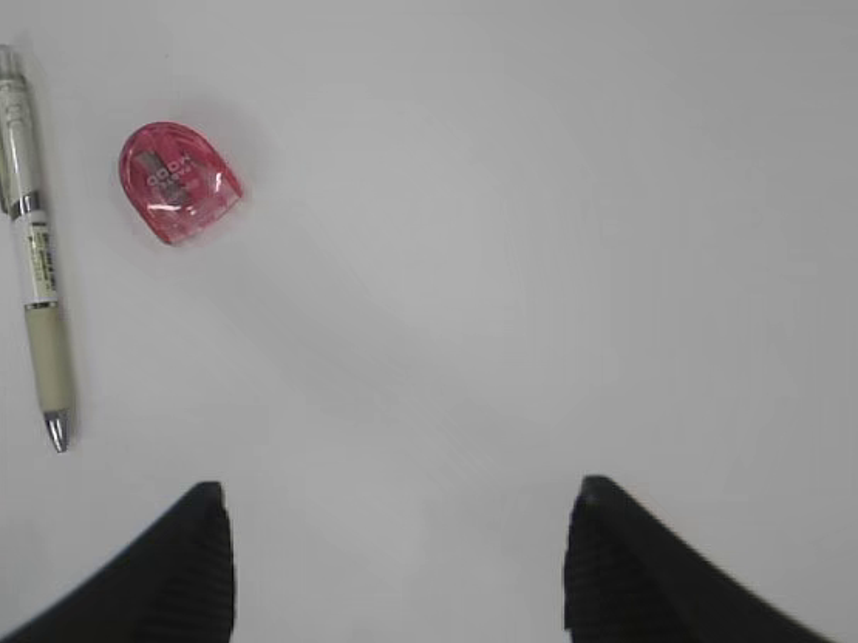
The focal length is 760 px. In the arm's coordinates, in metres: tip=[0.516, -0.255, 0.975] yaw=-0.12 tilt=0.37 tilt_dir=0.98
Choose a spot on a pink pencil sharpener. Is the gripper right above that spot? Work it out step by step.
Pink pencil sharpener: at (181, 184)
Where the gripper would land: (308, 358)
Error right in the picture ≈ -0.046 m
Error up in the picture ≈ 0.067 m
Picture right, in the arm's axes = (cos(yaw), sin(yaw)) = (cos(-0.12), sin(-0.12)) = (0.993, -0.120)
Picture up, in the arm's axes = (-sin(yaw), cos(yaw)) = (0.120, 0.993)
Move = error right · picture right + error up · picture up = -0.046 · (0.993, -0.120) + 0.067 · (0.120, 0.993) = (-0.038, 0.072) m
Target = tip + move = (0.516, -0.255) + (-0.038, 0.072) = (0.478, -0.183) m
Length of the move = √((-0.038)² + 0.072²) = 0.081 m
Lined up (within 0.02 m)? 0.081 ≥ 0.02, so no
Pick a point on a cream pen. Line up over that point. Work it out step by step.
Cream pen: at (33, 263)
Where the gripper would land: (308, 358)
Error right in the picture ≈ -0.098 m
Error up in the picture ≈ 0.038 m
Picture right, in the arm's axes = (cos(yaw), sin(yaw)) = (cos(-0.12), sin(-0.12)) = (0.993, -0.120)
Picture up, in the arm's axes = (-sin(yaw), cos(yaw)) = (0.120, 0.993)
Move = error right · picture right + error up · picture up = -0.098 · (0.993, -0.120) + 0.038 · (0.120, 0.993) = (-0.093, 0.049) m
Target = tip + move = (0.516, -0.255) + (-0.093, 0.049) = (0.423, -0.206) m
Length of the move = √((-0.093)² + 0.049²) = 0.105 m
Lined up already (within 0.02 m)? 0.105 ≥ 0.02, so no
